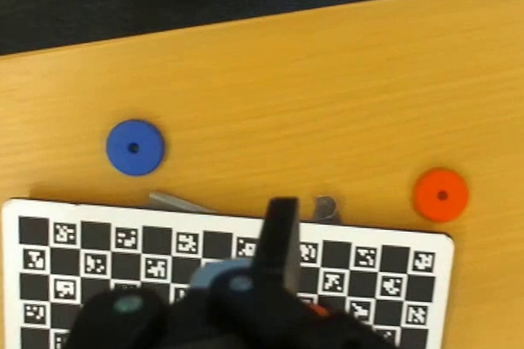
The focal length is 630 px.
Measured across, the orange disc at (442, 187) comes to 0.037 metres.
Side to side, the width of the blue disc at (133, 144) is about 0.039 metres.
